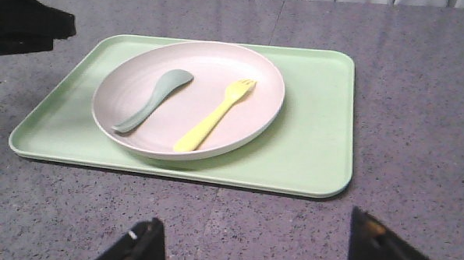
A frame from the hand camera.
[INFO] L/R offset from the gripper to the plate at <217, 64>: Left by 0.048 m
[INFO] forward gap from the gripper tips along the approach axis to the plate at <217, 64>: 0.436 m
